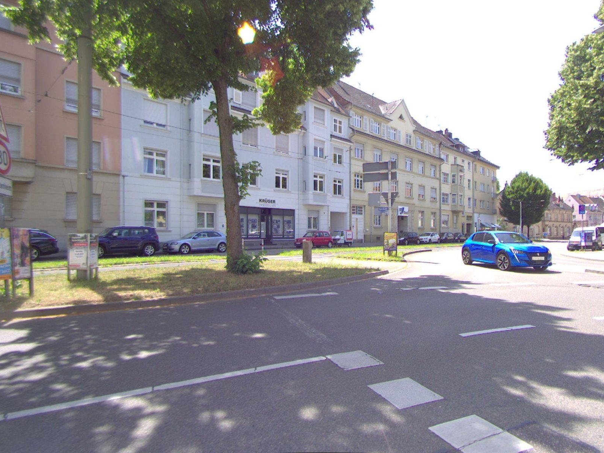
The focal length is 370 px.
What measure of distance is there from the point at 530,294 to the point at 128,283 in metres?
8.71

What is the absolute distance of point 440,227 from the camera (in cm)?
5688

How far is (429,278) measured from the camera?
33.2ft

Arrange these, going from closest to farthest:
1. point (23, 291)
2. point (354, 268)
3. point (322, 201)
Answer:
point (23, 291), point (354, 268), point (322, 201)

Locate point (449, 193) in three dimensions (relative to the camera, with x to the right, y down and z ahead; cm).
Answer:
(2395, -510, 5900)

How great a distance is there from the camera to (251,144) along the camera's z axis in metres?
31.7

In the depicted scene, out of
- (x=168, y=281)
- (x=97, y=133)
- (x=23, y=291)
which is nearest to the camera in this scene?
(x=23, y=291)

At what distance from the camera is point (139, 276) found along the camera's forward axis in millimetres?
9256

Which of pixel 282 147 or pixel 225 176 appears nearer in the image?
pixel 225 176

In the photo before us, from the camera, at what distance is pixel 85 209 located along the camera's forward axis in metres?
9.88

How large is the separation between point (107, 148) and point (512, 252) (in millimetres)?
23337

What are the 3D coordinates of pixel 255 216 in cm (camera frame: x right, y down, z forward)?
(-399, -84, 3242)

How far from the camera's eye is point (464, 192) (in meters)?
63.6

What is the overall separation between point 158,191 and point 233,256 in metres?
17.4

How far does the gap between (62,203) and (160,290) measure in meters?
18.9

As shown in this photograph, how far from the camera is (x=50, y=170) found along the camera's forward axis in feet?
72.2

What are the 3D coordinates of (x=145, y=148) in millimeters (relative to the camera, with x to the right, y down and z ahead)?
(-10642, -5105, 26172)

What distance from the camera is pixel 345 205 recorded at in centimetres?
4051

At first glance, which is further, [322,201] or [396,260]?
[322,201]

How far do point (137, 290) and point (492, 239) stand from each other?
41.3 ft

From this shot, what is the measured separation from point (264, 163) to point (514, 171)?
55.8m

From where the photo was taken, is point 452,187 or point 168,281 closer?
point 168,281

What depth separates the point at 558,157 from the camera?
24848 mm
